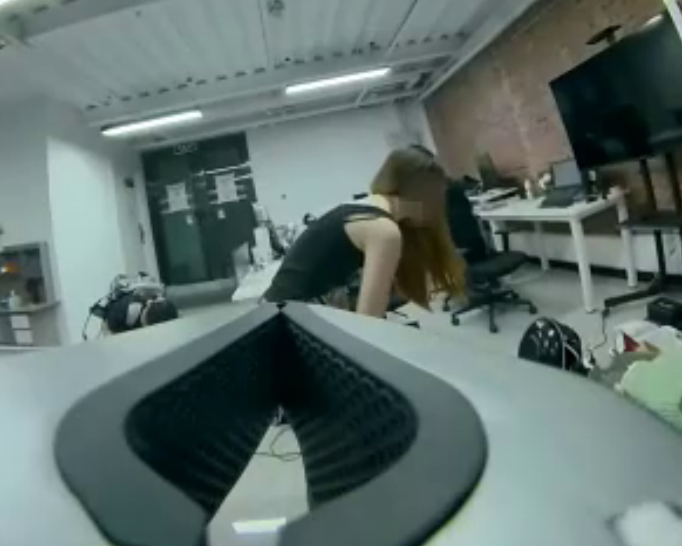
Question: So which is further, the point at (502, 240) or the point at (181, 188)?
Answer: the point at (181, 188)

Question: the point at (169, 127) vs the point at (284, 57), which is further away
Answer: the point at (169, 127)

Question: Can you see whether the point at (465, 33) or the point at (587, 205) is farther from the camera?
Answer: the point at (465, 33)

Question: What's the as-the-crow-flies distance from the point at (587, 205) to the point at (284, 57)? No need to be exact.
Answer: around 10 feet

Question: The point at (17, 174) is how far from the camera? No need to be exact.
Answer: around 8 feet

